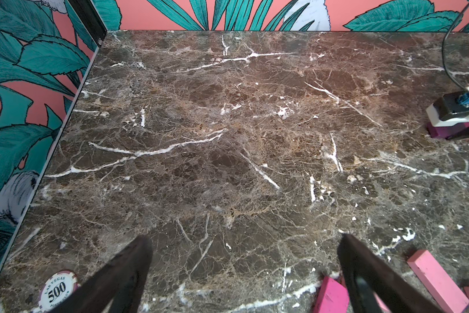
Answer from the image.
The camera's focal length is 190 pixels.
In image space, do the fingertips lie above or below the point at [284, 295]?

The fingertips appear above the point at [284, 295] in the 2D image.

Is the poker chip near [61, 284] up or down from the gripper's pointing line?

It's down.

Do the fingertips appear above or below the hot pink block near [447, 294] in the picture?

In the picture, the fingertips are above the hot pink block near [447, 294].

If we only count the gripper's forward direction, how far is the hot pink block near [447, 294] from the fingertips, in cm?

6.9cm.

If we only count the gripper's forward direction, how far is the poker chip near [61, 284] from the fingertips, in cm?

7.1cm.

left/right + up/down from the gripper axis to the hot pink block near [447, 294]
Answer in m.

Move 0.255m to the right and 0.188m down.

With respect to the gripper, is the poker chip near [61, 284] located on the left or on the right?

For the poker chip near [61, 284], it's left.

